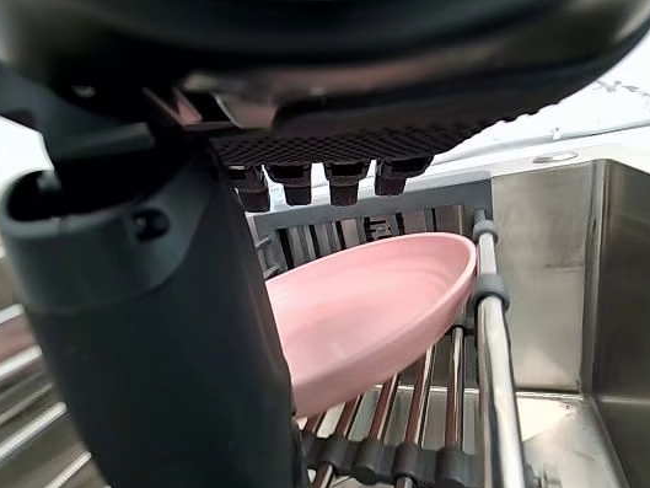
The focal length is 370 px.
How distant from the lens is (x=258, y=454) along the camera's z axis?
0.205 feet

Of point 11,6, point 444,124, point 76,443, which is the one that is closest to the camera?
point 11,6

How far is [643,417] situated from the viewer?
226 millimetres

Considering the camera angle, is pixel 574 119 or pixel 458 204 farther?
pixel 574 119

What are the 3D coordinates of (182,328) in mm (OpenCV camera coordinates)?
(-20, 12, 51)

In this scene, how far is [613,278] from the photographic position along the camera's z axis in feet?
0.846

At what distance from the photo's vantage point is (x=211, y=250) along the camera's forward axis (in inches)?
2.22

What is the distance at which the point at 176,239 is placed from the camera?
0.051 meters

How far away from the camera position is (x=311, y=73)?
4.7 cm

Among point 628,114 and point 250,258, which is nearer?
point 250,258

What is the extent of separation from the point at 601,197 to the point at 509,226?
0.058 meters

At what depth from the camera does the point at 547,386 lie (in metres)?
0.318

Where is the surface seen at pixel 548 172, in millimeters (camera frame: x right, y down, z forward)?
(156, -49, 270)

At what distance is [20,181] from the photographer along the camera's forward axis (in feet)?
0.168

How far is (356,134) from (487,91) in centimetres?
2.1

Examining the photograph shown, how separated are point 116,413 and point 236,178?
3.01 inches

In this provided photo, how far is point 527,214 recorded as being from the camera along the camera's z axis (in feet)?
0.926

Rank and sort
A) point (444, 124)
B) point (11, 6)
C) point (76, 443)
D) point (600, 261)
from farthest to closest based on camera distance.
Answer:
point (600, 261) → point (76, 443) → point (444, 124) → point (11, 6)

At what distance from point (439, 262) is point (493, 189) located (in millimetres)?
96

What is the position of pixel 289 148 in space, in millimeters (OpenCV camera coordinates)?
(-7, -19, 74)

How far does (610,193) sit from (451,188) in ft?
0.325

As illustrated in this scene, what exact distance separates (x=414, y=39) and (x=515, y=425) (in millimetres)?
70

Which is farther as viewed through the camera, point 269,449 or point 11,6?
point 269,449
